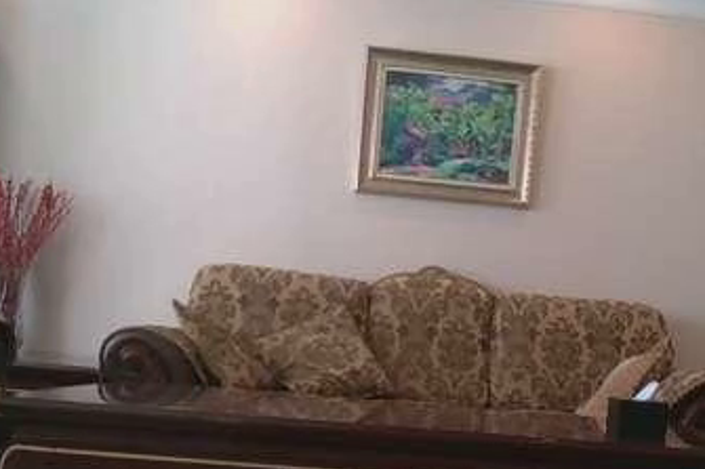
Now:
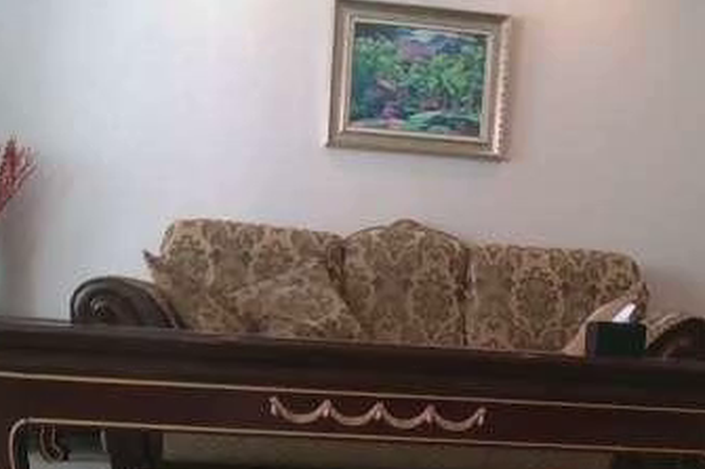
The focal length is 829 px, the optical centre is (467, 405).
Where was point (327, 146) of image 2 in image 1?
[356, 192]
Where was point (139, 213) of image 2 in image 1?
[169, 251]
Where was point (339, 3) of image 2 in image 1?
[372, 52]
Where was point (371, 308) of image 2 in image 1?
[396, 356]
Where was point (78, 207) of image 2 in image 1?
[111, 248]
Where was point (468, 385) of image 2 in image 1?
[487, 468]
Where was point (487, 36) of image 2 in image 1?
[517, 86]
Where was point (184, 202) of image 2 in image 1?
[213, 248]
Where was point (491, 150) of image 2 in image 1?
[519, 198]
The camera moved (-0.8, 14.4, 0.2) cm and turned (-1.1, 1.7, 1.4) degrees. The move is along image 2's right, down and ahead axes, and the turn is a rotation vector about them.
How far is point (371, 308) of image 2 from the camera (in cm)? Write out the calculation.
In image 1: (396, 356)
Lens distortion: small
With the camera's turn undone = (396, 356) rotated by (1.1, -1.7, -1.4) degrees = (370, 342)
Parallax in y = 342 - 308 = 34 px
Pixels from centre = 342 - 405 = -63 px
Depth = (focal length * move down - pixels from centre * move ahead) / parallax = (829 * 14.4 - (-63) * 0.2) / 34 = (11937.6 - (-12.6)) / 34 = 11950.2 / 34 = 351.5 cm
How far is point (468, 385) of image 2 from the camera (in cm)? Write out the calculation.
In image 1: (487, 468)
Lens distortion: small
With the camera's turn undone = (487, 468) rotated by (1.1, -1.7, -1.4) degrees = (464, 452)
Parallax in y = 452 - 385 = 67 px
Pixels from centre = 452 - 405 = 47 px
Depth = (focal length * move down - pixels from centre * move ahead) / parallax = (829 * 14.4 - 47 * 0.2) / 67 = (11937.6 - 9.4) / 67 = 11928.2 / 67 = 178.0 cm
